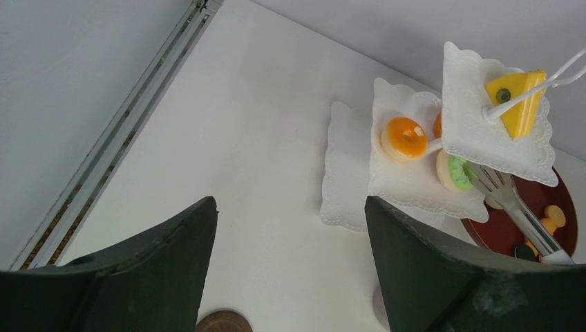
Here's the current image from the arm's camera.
Question: Going by the picture alone, is the dark red round tray at (497, 235) up or down from the donut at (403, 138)? Pick one.
a. down b. up
Answer: a. down

Question: Estimate the width of the donut: is it below 0.2 m?
a. Yes b. No
Answer: a. Yes

Question: Keeping the donut where it is, which way must the dark red round tray at (497, 235) be moved to reach it, right or left?
a. left b. right
Answer: a. left

